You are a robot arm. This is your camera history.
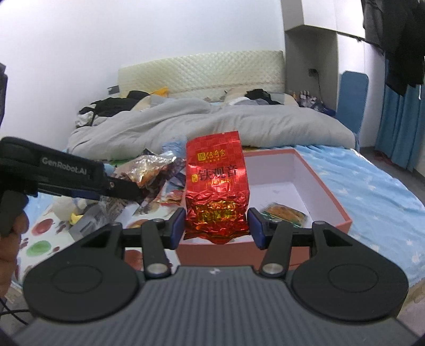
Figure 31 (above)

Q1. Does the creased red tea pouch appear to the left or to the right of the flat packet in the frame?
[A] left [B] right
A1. [A]

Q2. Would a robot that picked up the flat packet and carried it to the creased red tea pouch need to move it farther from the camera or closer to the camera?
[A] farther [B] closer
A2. [B]

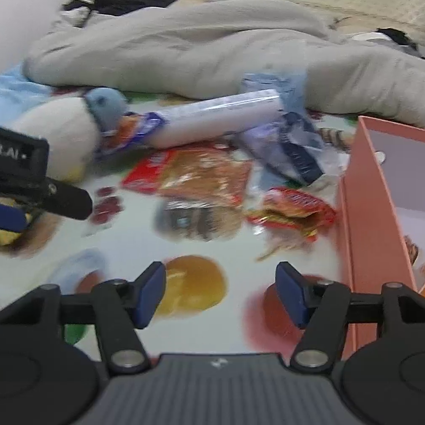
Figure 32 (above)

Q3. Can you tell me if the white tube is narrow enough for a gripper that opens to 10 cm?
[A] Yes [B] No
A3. [A]

